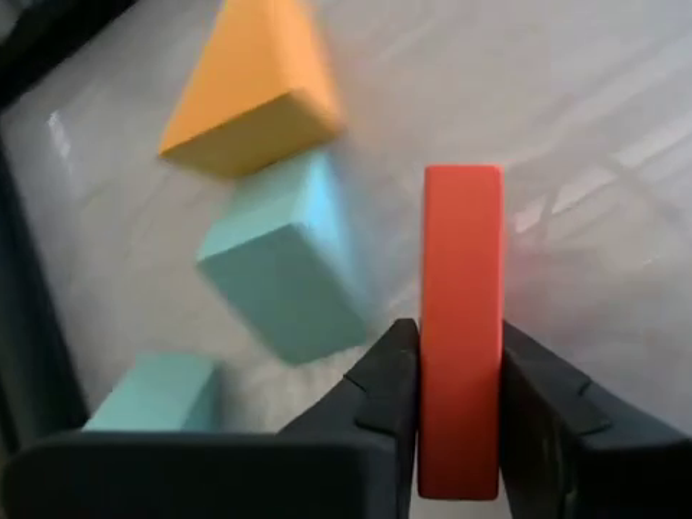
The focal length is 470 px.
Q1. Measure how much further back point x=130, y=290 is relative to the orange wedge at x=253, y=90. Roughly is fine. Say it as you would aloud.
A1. fifty-one millimetres

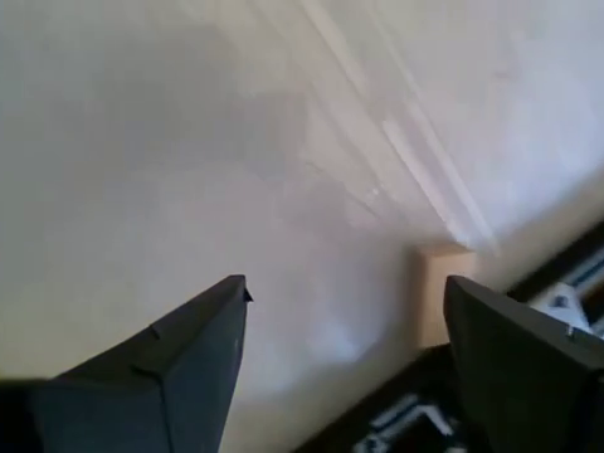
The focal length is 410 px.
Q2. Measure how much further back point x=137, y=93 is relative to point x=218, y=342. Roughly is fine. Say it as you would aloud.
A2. ninety-eight millimetres

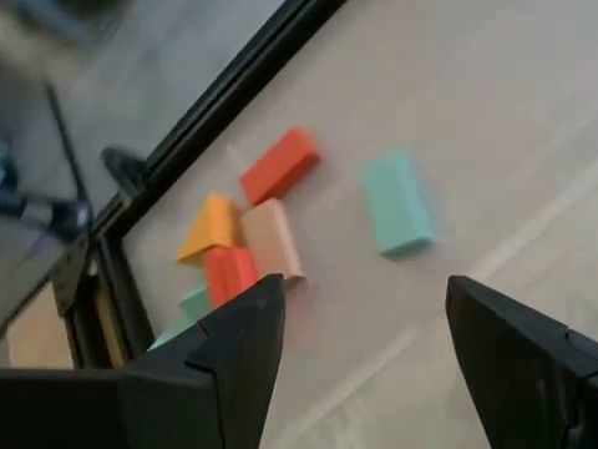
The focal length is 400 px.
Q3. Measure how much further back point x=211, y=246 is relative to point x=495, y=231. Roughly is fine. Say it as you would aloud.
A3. eighty millimetres

